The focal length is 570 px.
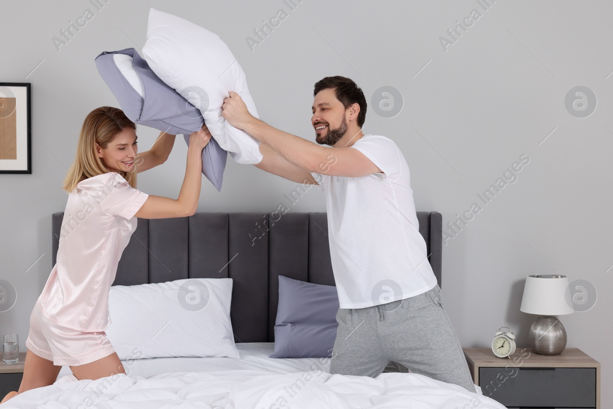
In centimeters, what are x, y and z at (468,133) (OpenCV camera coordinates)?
(88, -39, 314)

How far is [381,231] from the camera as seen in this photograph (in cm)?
195

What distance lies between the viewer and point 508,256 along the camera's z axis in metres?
3.17

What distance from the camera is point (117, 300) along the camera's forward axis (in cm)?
271

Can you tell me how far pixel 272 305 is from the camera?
2.94 m

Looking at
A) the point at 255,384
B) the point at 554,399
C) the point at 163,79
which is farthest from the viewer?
the point at 554,399

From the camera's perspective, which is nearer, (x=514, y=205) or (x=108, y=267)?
(x=108, y=267)

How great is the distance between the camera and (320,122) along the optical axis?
2.15 metres

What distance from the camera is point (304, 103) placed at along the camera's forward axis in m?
3.09

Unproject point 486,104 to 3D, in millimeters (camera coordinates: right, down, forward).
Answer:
(981, -547, 3145)

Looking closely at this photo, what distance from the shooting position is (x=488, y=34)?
314cm

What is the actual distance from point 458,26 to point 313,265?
1517 millimetres

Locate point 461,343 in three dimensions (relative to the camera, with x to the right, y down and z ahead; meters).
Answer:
(0.85, 0.76, 3.18)

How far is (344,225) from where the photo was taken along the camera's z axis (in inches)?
77.7

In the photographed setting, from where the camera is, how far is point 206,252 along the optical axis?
2933 millimetres

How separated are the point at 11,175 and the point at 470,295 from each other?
2565 millimetres

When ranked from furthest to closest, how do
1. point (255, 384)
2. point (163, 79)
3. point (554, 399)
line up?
point (554, 399) > point (163, 79) > point (255, 384)

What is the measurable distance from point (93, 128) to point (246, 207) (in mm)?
1279

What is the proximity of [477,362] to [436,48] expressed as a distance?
1653 millimetres

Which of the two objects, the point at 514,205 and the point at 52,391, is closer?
the point at 52,391

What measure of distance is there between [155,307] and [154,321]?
0.24ft

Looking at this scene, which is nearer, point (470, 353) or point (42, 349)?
point (42, 349)

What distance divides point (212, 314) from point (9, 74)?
1.67m
